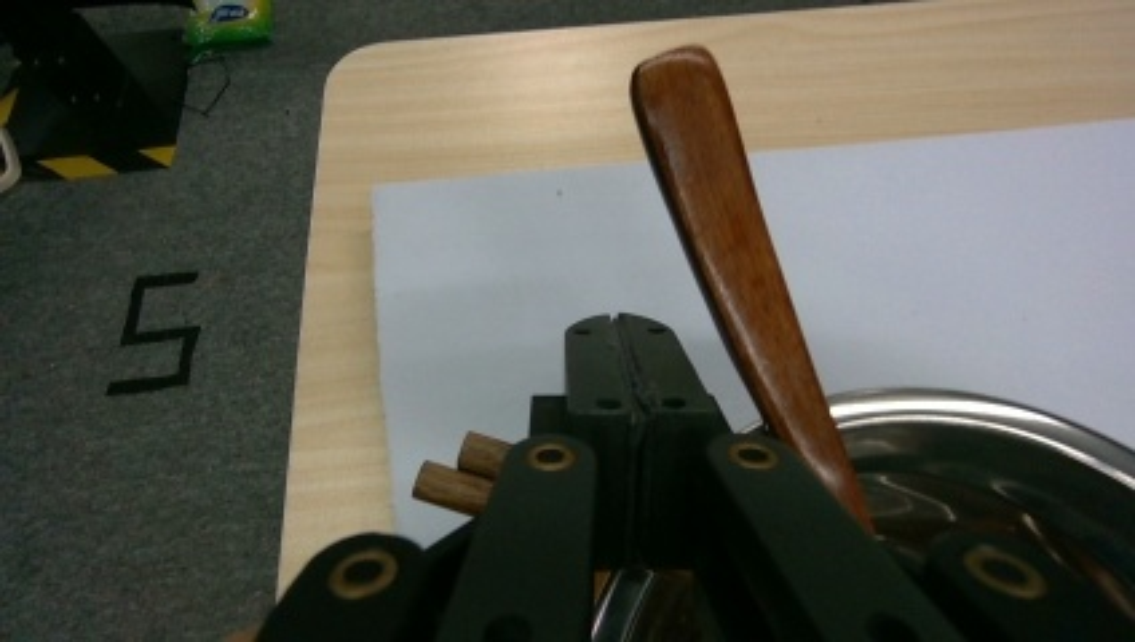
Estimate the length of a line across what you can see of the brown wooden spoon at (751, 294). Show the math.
Actual span ≈ 1.4 cm
Edges: (709, 309), (785, 283)
Apparent span = sqrt((785 - 709)^2 + (309 - 283)^2) = 80 px
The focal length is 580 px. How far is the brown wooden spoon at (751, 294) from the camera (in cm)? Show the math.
Distance = focal length * actual span / apparent span = 580 * 1.4 / 80 = 10.2 cm
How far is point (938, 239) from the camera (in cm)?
18.6
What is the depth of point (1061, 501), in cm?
10.1
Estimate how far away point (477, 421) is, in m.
0.16
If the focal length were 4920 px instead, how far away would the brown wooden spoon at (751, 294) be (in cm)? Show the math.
Distance = focal length * actual span / apparent span = 4920 * 1.4 / 80 = 86.1 cm
